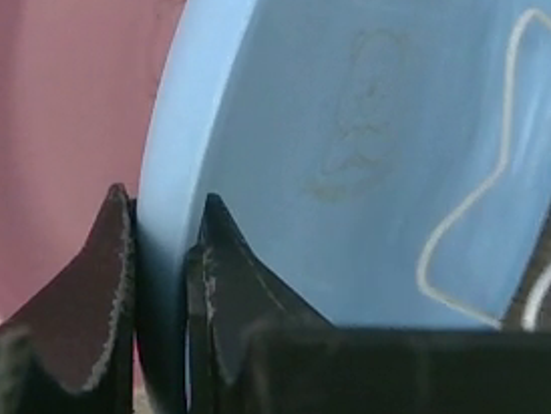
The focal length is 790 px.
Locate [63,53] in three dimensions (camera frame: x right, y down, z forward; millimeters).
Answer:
(-50, -36, 180)

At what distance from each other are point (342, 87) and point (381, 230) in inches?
1.90

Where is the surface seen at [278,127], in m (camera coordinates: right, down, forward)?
(0.000, -0.016, 0.163)

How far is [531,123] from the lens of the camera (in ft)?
0.82

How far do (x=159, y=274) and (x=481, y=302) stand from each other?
157 mm

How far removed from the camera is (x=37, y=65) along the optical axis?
0.568ft

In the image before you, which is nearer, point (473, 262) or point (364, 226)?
point (364, 226)

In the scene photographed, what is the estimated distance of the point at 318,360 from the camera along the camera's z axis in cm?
3.6

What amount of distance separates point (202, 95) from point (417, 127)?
0.11m

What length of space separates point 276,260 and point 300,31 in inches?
2.01

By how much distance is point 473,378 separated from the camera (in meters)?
0.04

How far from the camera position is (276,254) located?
0.18 meters

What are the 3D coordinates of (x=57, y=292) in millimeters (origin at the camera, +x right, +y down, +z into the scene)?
(-26, 10, 94)

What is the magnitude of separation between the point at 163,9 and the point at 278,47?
6.4cm

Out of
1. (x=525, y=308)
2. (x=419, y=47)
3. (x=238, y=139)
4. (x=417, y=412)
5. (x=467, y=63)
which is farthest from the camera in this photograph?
(x=525, y=308)

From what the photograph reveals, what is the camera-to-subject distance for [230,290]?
97mm

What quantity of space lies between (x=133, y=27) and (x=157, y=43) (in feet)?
0.04

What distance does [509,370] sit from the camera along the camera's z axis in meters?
0.04

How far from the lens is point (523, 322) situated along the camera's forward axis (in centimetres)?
28.2

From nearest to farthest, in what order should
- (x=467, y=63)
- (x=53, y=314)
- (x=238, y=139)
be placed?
(x=53, y=314) < (x=238, y=139) < (x=467, y=63)

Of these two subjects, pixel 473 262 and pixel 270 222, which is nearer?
pixel 270 222

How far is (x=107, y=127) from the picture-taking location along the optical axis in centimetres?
19.9

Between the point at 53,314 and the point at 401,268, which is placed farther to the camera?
the point at 401,268
